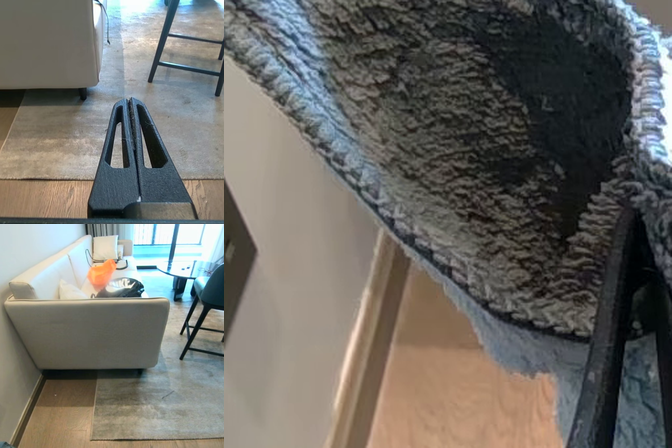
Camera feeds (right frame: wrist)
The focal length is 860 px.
(1) Estimate, in the real 3D scene, the distance from the point at x=477, y=377 to the point at x=402, y=430.
Solution: 93 millimeters
(2) Estimate, in the real 3D scene, the distance from the point at x=531, y=423 to the point at x=226, y=218.
Solution: 406 millimeters
(3) Estimate, in the real 3D scene, the distance from the point at x=517, y=425 to the point at x=282, y=426.
Solution: 258 millimeters
(4) Camera-to-point at x=402, y=430 range?
Solution: 887 millimeters.
(5) Of the two, the point at x=477, y=377 and the point at x=226, y=218, which one is farther back?
Solution: The point at x=477, y=377 lies farther out.
